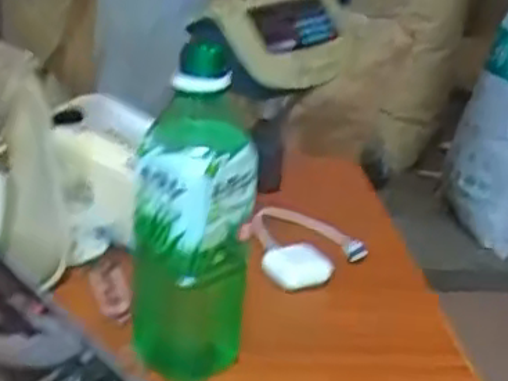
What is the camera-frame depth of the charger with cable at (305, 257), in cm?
66.6
